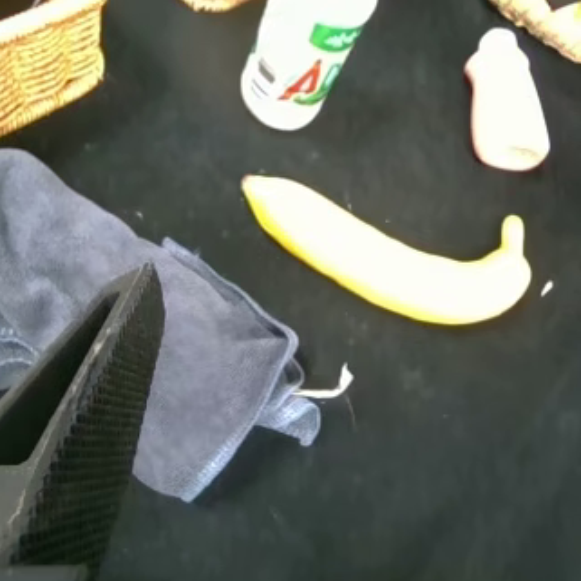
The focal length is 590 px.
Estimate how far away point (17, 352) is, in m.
0.250
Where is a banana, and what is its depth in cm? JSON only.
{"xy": [440, 290], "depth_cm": 32.2}
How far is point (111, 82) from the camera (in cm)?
33.9
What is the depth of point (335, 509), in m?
0.284
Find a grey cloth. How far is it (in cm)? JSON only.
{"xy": [6, 223], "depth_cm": 24.7}
